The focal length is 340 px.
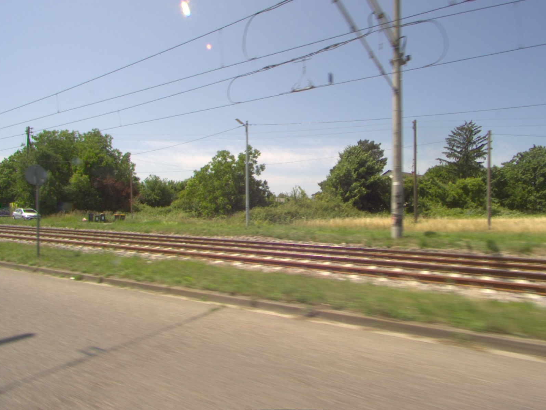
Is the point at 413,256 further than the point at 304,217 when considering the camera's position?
No

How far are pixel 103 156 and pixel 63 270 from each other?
153 ft

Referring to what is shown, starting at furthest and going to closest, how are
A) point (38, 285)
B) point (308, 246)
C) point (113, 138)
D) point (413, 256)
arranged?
point (113, 138), point (308, 246), point (413, 256), point (38, 285)

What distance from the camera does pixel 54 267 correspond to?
884 cm

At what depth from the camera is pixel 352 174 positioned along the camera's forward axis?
4419 centimetres

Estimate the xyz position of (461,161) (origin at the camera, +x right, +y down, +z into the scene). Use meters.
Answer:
(43.53, -9.54, 75.97)

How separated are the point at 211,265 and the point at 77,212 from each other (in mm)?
38531

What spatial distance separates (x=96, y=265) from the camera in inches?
332

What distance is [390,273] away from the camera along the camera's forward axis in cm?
702

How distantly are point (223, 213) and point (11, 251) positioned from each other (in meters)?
28.3

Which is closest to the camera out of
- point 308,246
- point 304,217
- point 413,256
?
point 413,256

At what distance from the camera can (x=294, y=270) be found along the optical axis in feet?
26.3

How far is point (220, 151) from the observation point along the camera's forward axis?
136ft

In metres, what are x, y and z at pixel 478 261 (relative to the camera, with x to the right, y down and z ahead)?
(6.33, 1.67, 10.04)

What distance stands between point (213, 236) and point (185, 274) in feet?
32.6

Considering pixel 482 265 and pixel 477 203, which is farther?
pixel 477 203

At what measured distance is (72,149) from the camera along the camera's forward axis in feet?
166

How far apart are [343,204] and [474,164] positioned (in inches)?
1972

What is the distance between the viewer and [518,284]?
6.80m

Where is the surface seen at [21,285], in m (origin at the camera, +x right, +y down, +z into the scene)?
(-5.33, 1.64, 7.29)

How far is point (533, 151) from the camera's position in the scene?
76754mm

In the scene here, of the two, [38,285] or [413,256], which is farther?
[413,256]

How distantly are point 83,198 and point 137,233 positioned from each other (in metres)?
32.7
